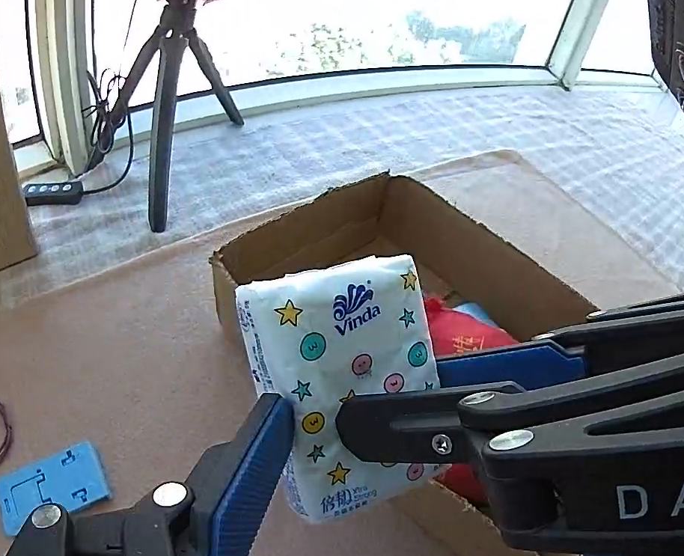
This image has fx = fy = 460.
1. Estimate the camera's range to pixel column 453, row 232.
33.6 cm.
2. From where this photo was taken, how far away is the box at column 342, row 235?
35.0 cm.
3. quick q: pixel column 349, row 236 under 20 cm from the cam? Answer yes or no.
No.
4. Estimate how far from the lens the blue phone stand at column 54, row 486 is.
20.6 cm.
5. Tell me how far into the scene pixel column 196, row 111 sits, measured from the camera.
48.7 cm.
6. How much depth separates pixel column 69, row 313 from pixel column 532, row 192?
19.1 cm.
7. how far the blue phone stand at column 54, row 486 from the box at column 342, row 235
26.6 cm.
